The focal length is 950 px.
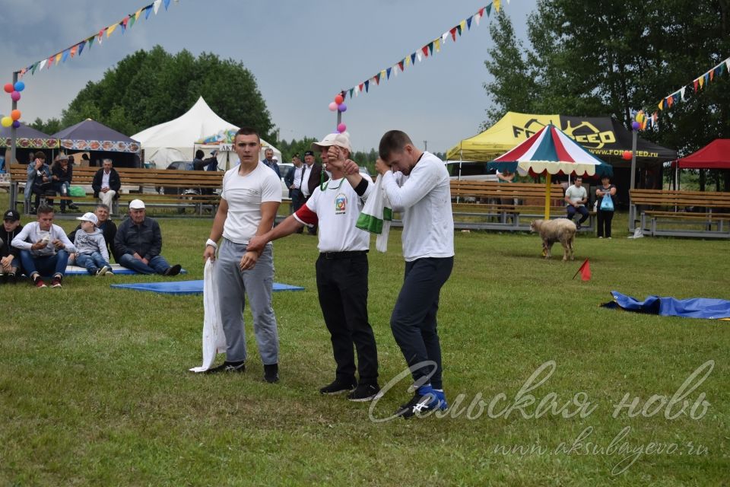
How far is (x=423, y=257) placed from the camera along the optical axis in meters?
5.74

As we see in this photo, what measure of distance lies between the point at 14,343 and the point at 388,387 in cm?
317

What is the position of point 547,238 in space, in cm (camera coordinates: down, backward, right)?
(-9, -1816, 351)

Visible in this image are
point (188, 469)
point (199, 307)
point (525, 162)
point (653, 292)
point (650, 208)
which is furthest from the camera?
point (650, 208)

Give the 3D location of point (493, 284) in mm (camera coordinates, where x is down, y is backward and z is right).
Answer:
(568, -13211, 1789)

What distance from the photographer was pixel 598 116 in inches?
1703

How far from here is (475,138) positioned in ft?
102

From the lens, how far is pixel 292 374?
22.8ft

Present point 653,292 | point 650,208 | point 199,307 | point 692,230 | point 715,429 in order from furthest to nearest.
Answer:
1. point 650,208
2. point 692,230
3. point 653,292
4. point 199,307
5. point 715,429

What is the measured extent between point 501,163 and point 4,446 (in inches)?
695

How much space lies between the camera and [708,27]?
130 ft

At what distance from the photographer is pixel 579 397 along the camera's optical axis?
6301 mm

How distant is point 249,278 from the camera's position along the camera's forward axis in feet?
22.0

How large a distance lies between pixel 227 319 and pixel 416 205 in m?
1.90

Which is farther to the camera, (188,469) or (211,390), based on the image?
(211,390)

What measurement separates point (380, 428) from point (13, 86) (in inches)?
783

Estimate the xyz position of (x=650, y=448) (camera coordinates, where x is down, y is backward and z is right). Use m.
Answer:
(1.11, -5.14, 1.55)

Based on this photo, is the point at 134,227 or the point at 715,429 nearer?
the point at 715,429

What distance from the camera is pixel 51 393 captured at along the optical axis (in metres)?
5.88

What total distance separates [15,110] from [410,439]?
20.7 m

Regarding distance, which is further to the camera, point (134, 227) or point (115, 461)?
point (134, 227)

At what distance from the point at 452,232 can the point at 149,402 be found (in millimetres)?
2153

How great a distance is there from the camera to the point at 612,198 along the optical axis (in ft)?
83.1
